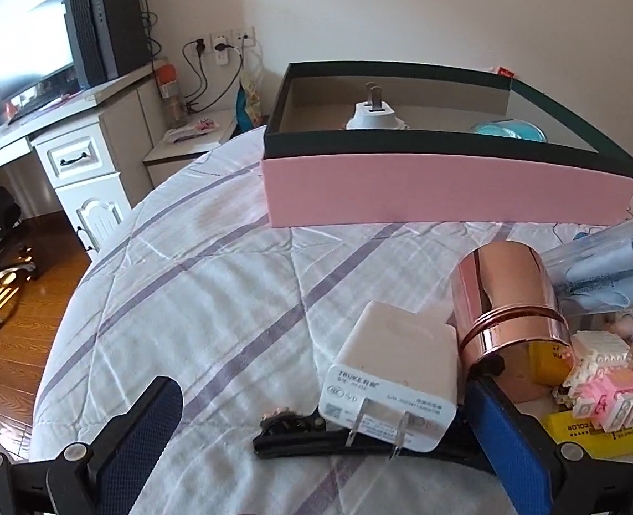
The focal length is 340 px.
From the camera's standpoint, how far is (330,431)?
106mm

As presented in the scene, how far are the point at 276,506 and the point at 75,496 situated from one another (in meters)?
0.067

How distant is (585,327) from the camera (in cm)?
13.5

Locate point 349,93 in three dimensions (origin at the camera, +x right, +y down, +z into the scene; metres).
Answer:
(0.037, -0.190, 0.363)

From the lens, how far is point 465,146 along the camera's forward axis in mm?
173

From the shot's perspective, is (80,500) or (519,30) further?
(519,30)

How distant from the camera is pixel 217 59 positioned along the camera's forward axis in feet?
3.720

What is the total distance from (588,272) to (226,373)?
153 mm

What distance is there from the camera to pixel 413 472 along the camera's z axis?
0.097 metres

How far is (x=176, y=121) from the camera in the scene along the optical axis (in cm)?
118.0

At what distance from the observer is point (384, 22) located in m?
1.067

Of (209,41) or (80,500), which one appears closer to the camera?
(80,500)

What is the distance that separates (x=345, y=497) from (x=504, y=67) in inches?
63.12

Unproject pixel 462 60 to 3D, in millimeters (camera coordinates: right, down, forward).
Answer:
(595, -824, 1149)

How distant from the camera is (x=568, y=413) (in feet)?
0.311

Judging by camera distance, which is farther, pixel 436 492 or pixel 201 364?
pixel 201 364

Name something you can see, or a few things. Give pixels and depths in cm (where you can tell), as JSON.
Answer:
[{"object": "clear plastic case", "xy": [628, 265]}, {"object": "pink-and-white brick toy", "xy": [603, 387], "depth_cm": 8.5}, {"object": "black hair clip", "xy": [305, 437], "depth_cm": 10.3}, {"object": "yellow highlighter", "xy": [624, 443]}, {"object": "rose-gold cylinder", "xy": [509, 315], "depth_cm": 10.4}, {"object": "white charger", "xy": [392, 373], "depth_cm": 9.0}]

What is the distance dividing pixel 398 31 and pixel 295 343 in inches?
53.48
